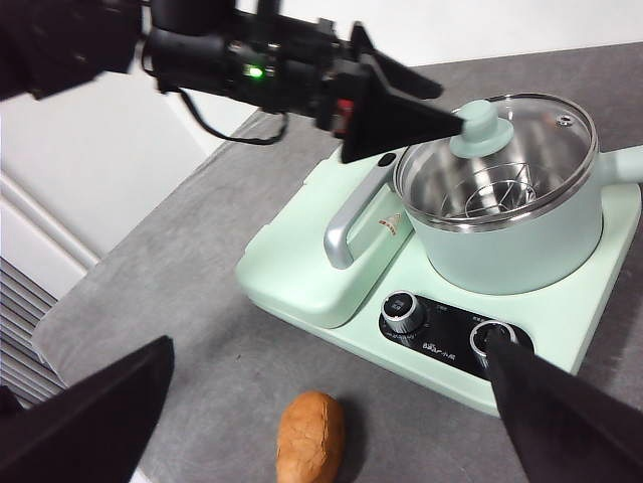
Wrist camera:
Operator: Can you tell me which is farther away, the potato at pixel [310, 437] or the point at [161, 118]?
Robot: The point at [161, 118].
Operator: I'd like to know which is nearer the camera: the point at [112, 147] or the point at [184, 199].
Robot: The point at [184, 199].
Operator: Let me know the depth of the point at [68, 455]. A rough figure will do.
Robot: 81 millimeters.
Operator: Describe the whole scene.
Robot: A pale green electric cooker with two knobs sits on a grey tabletop, with a pot under a glass lid on one side and a flat cover with a handle on the other. A brown, potato-like object lies on the table in front of it. A black robot arm reaches in from the upper left, and two dark, blurry gripper jaws show at the bottom corners.
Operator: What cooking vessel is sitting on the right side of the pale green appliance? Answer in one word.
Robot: Pot
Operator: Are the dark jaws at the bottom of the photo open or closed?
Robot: Open, with nothing between them.
